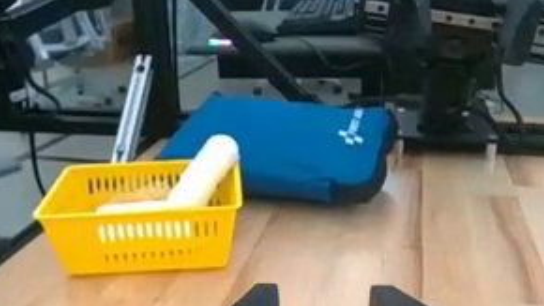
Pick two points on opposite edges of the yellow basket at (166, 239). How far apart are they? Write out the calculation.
True size ≈ 14.2 cm
Edges: (40, 221), (235, 212)
Size in pixels = √((235 - 40)² + (221 - 212)²) = 195 px
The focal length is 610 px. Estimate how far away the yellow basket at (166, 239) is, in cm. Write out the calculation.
Depth = focal length × true size / size in pixels = 610 × 14.2 / 195 = 44.4 cm
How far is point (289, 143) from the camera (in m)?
0.586
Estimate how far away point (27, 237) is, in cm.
54.9
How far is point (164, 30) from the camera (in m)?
0.750
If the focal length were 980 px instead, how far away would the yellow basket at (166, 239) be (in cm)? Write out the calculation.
Depth = focal length × true size / size in pixels = 980 × 14.2 / 195 = 71.4 cm
